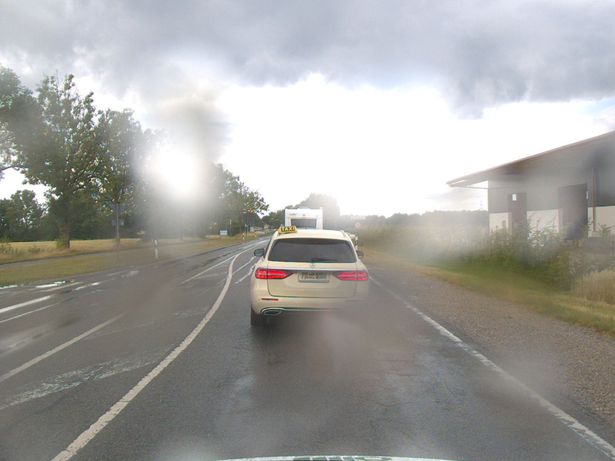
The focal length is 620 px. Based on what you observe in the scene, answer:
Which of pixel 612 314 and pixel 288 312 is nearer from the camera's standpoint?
pixel 288 312

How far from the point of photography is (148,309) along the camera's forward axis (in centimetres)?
1154

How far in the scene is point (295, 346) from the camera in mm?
8415

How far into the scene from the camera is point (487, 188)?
7904 centimetres

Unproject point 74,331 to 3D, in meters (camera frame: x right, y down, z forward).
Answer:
(-3.48, 1.44, 9.30)

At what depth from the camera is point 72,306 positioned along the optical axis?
12.6 meters

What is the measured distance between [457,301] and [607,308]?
3.13 meters

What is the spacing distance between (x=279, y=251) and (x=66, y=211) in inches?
1669

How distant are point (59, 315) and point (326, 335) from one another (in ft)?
17.7

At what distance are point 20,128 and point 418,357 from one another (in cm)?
2873

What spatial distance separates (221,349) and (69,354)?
1.80 metres

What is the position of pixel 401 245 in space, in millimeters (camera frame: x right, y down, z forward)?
(7235, 1107, 47875)

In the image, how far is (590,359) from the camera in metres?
7.65

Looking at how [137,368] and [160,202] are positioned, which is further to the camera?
[160,202]

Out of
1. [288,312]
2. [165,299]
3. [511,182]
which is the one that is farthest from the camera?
[511,182]

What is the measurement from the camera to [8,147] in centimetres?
3448

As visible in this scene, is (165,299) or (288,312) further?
(165,299)

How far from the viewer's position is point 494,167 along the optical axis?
2371 inches

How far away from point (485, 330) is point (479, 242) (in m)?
18.8

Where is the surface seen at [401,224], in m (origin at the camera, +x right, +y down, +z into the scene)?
(7.47, -0.41, 49.54)

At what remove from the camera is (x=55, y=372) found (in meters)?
6.68

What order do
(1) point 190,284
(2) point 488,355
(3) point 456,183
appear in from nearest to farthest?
(2) point 488,355 → (1) point 190,284 → (3) point 456,183

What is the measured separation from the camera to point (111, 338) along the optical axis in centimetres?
863
